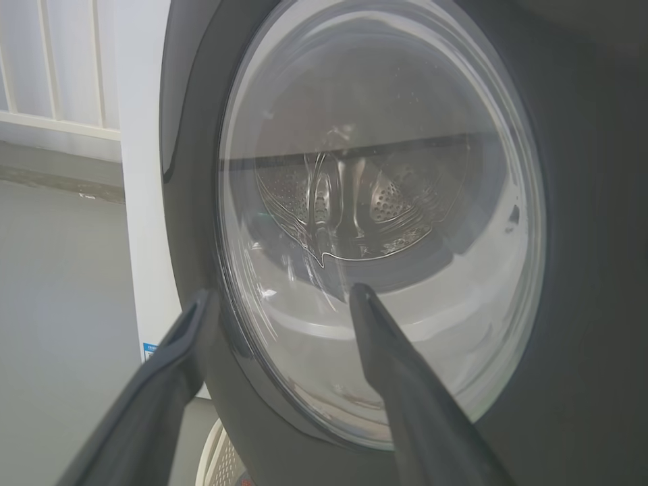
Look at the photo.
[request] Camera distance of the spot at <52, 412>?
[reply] ~19.6 in
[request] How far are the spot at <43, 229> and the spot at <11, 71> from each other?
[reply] ~21.7 in
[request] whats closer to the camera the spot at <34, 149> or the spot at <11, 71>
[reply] the spot at <11, 71>
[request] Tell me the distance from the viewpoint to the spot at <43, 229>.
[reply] ~35.0 in
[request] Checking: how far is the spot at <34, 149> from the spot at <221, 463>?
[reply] ~52.5 in
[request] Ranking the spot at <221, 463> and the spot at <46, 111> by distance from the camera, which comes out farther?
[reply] the spot at <46, 111>
